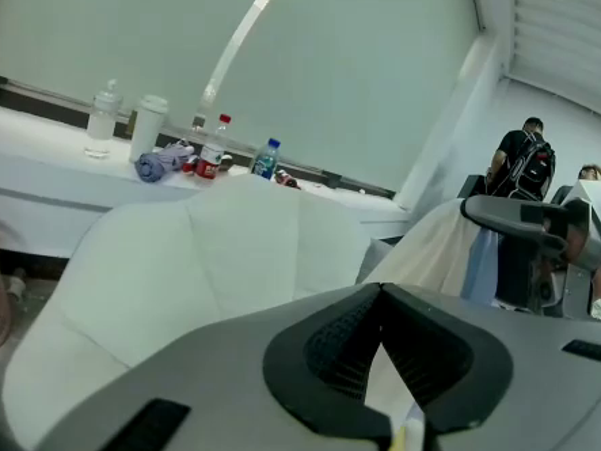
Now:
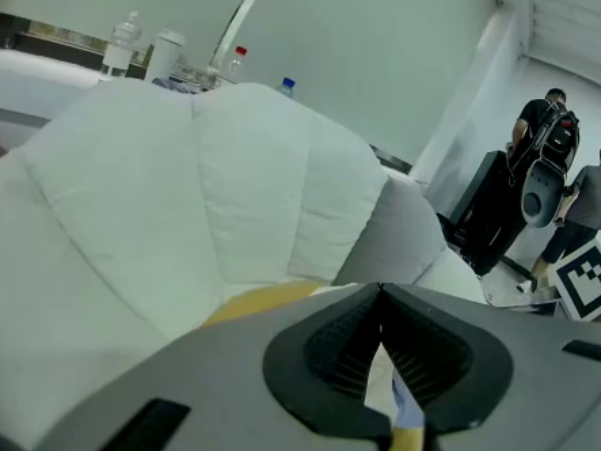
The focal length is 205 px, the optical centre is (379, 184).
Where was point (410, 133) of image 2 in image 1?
[393, 163]
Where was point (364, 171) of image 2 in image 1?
[348, 243]
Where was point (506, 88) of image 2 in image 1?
[487, 110]
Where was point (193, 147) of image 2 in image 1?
[198, 257]
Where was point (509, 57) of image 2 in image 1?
[490, 81]
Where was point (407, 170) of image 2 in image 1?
[391, 196]
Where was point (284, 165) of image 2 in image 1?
[277, 253]
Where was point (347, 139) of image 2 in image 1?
[332, 213]
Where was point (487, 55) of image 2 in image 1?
[469, 81]
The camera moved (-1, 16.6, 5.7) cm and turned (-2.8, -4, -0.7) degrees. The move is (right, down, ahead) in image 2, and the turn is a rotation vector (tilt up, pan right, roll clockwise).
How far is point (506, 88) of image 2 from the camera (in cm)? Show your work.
Same point in image 1: (487, 110)
Lens distortion: too large to triangulate
Depth: about 260.0 cm
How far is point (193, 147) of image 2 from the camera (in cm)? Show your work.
Same point in image 1: (198, 257)
Lens distortion: too large to triangulate
Depth: about 25.0 cm
